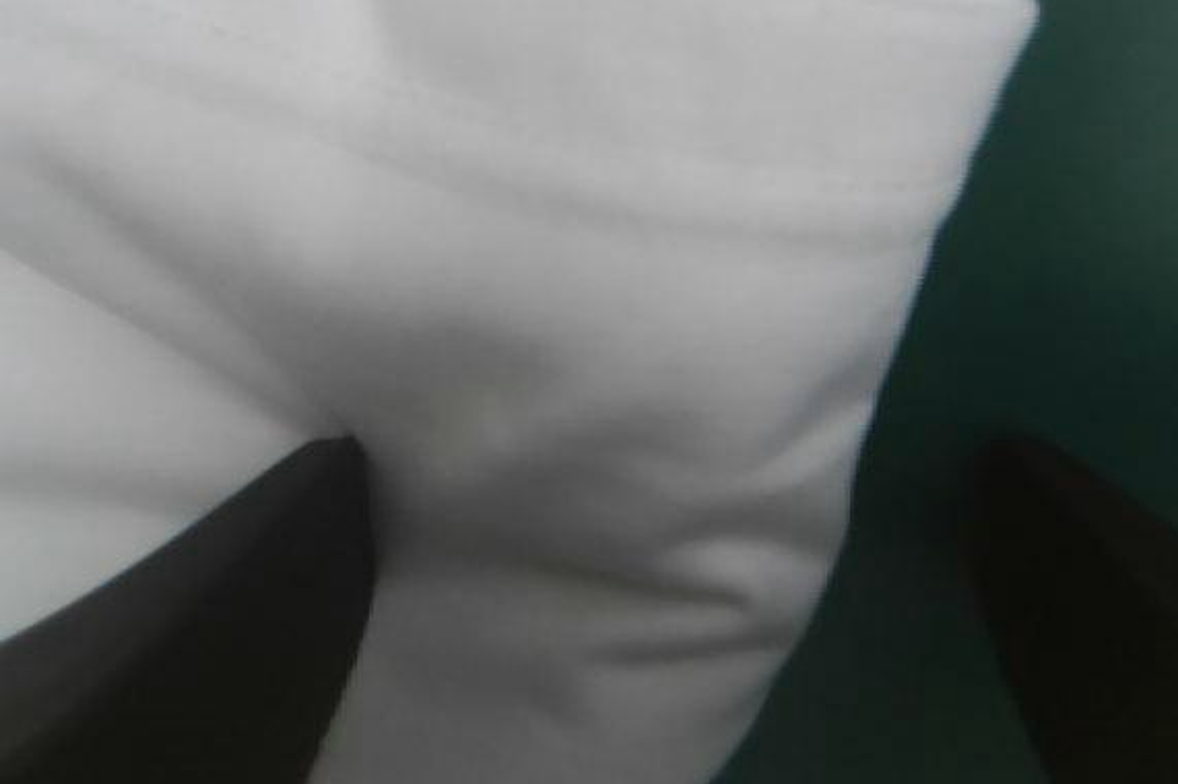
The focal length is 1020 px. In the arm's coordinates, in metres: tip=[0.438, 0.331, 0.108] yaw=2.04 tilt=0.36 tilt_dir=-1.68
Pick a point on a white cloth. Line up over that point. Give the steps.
White cloth: pixel (516, 141)
Going straight down, the gripper lands at: (669, 511)
Gap right in the image ~ -0.013 m
Gap up in the image ~ 0.045 m
Image right, in the arm's axes = (cos(yaw), sin(yaw)) = (cos(2.04), sin(2.04)) = (-0.452, 0.892)
Image up, in the arm's axes = (-sin(yaw), cos(yaw)) = (-0.892, -0.452)
Move = gap right * image right + gap up * image up = -0.013 * (-0.452, 0.892) + 0.045 * (-0.892, -0.452) = (-0.034, -0.032) m
Target = tip + move = (0.438, 0.331) + (-0.034, -0.032) = (0.404, 0.299) m
Length of the move = sqrt((-0.034)**2 + (-0.032)**2) = 0.047 m
Lined up before moving (within 0.02 m)? 0.047 >= 0.02, so no
